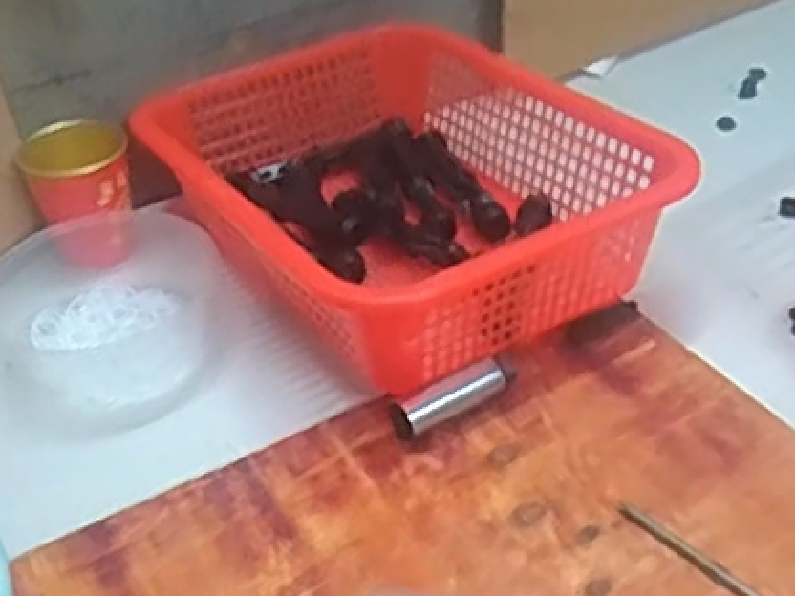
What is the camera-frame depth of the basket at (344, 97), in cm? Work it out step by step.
Edges: (130, 115), (699, 178)
Real size parallel to the image plane ≈ 38.4 cm
Size in the image = sqrt((699 - 130)^2 + (178 - 115)^2) = 572 px
Focal length ≈ 1070 px
Distance from the camera = focal length * real size / size in the image = 1070 * 38.4 / 572 = 71.8 cm
